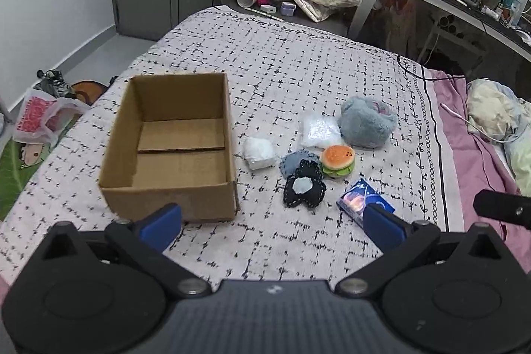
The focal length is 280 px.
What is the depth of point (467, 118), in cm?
58.1
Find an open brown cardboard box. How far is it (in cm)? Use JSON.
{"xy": [173, 152], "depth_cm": 40.2}
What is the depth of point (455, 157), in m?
0.478
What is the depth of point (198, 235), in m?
0.325
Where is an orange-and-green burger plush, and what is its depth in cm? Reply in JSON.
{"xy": [337, 160], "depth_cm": 37.8}
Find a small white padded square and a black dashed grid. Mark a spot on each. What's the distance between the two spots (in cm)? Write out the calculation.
Small white padded square: pixel (259, 152), depth ≈ 39.1 cm
Black dashed grid: pixel (314, 70), depth ≈ 60.7 cm
Difference in the image plane ≈ 20.7 cm
Depth difference = 60.7 − 39.1 = 21.6 cm
Distance = √(difference in the image plane² + depth difference²) = √(20.7² + 21.6²) = 29.9 cm
